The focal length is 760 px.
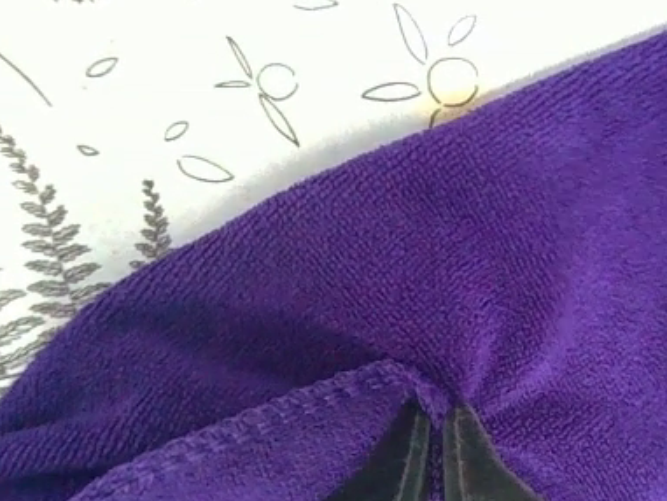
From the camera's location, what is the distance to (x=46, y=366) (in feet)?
0.50

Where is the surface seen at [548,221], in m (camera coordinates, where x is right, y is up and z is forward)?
(0.042, 0.006, 0.143)

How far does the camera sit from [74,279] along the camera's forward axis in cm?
15.0

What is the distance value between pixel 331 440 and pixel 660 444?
0.07 meters

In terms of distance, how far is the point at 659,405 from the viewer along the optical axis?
0.501ft

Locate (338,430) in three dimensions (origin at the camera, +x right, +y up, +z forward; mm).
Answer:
(1, -35, 146)

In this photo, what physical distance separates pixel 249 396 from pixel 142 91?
5.9cm

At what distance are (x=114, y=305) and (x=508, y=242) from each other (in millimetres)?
75

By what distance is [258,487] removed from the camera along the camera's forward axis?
14.8cm

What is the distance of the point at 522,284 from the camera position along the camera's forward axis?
146 mm

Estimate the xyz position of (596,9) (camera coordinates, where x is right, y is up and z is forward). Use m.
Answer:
(0.048, 0.044, 0.136)

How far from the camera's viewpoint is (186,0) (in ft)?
0.45

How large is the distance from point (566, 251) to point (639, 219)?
1.6 cm

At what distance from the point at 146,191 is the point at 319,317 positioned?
39 millimetres

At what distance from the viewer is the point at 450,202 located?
0.464 ft

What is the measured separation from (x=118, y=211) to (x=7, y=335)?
0.109 ft

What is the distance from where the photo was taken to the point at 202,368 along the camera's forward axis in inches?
5.90

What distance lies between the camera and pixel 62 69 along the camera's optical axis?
0.457 feet
